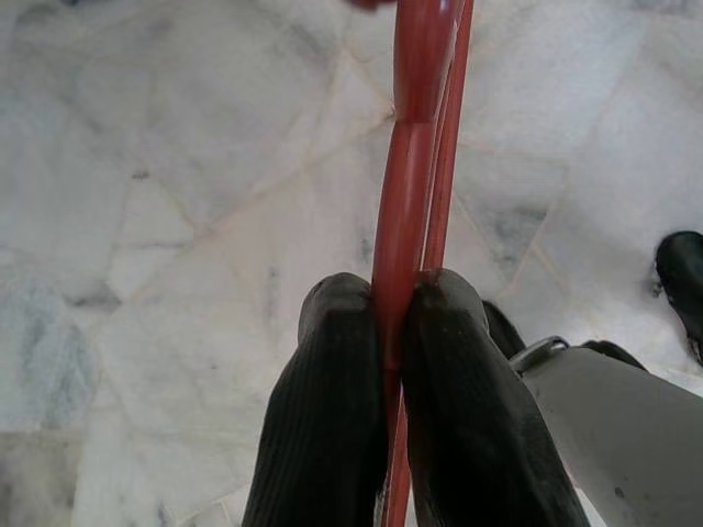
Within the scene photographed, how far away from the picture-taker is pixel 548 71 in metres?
0.634

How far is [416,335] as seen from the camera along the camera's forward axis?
74 millimetres

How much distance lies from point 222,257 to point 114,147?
12.44 inches

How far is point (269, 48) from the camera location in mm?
723

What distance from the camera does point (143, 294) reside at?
30.76 inches

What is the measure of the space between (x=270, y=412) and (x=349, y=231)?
63.3cm

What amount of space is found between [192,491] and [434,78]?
0.864 m

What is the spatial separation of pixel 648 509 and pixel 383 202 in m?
0.179

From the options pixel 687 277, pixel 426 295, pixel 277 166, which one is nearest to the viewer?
pixel 426 295

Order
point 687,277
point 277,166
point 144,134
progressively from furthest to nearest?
point 144,134 > point 277,166 > point 687,277

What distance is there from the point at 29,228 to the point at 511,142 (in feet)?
2.921

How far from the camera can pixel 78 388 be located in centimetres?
81.9

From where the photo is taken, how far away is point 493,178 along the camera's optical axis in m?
0.648

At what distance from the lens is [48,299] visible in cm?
83.5

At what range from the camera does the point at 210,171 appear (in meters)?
0.747

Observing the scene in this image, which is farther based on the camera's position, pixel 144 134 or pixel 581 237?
pixel 144 134

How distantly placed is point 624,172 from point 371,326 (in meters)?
0.669

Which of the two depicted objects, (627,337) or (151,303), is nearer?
(627,337)

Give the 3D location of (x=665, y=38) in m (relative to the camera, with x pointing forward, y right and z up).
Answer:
(0.606, 0.416, 0.303)

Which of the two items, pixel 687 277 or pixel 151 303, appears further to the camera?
pixel 151 303

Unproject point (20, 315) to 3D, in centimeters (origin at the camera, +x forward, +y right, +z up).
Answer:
(84.8, -64.5, -10.2)

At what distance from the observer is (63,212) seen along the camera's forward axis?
2.765ft

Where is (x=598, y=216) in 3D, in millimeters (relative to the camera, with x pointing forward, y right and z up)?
(621, 335, 63)
